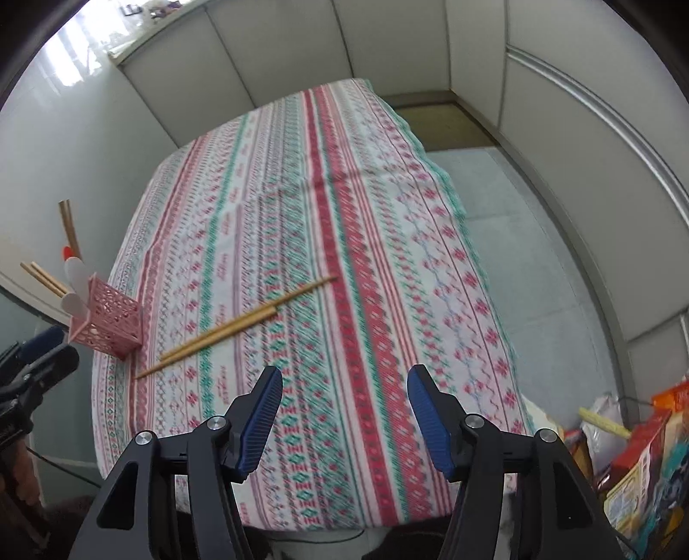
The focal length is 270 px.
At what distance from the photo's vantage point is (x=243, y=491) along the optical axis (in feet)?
0.644

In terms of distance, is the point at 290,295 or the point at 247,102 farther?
the point at 247,102

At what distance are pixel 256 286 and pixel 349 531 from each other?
0.267 meters

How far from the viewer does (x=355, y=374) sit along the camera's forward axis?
225 millimetres

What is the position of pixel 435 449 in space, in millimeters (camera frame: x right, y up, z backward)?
(29, -47, -74)

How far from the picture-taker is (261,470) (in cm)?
20.4

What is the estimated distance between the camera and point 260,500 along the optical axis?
0.191 m

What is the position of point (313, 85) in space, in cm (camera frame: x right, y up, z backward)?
(-12.6, 84.4, -76.7)

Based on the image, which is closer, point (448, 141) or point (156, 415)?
point (156, 415)

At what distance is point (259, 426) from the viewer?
8.0 centimetres

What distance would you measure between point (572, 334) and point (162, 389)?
79.0 centimetres

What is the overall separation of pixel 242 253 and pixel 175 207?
0.256m

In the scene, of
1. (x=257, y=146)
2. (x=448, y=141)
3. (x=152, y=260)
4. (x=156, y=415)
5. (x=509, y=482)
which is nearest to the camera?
(x=509, y=482)

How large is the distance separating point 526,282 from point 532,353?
171mm

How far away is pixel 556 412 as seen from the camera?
40.7 cm

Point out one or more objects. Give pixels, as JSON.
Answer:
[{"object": "pink lattice utensil holder", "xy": [110, 321]}]

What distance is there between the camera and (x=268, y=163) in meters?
0.386

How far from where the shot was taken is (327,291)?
26.2 centimetres
